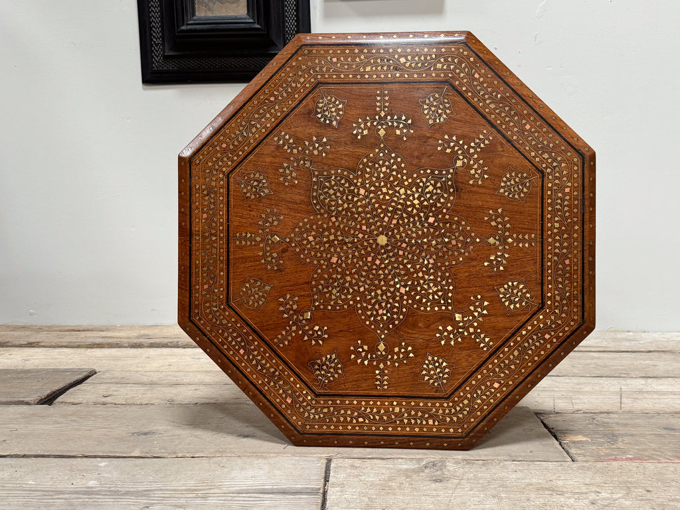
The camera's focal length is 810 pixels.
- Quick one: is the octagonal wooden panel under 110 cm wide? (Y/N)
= Y.
